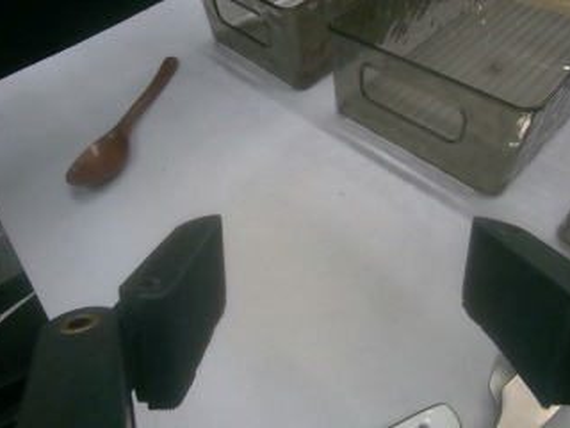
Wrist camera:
Give the depth of the spot at column 469, row 157 relative to the camera. Tell me briefly.
=> About 24.3 cm from the camera.
Estimate the distance from the camera to the spot at column 535, row 109. Answer in a sentence.
=> It's roughly 19.4 cm from the lens.
Given the spot at column 510, row 279 and the spot at column 544, row 81, return the one closer to the camera. Tell me briefly.
=> Closer: the spot at column 510, row 279
Is the distance from the camera to the spot at column 139, row 332 greater than the distance to the spot at column 105, row 170?
=> No
What's the depth of the spot at column 59, row 54 in this frame? Tell me briefly.
=> About 46.2 cm from the camera.
Measure the straight-line distance from the spot at column 105, row 170 to the spot at column 510, row 279. Tell me briefly.
=> Around 30.9 cm, point to point.
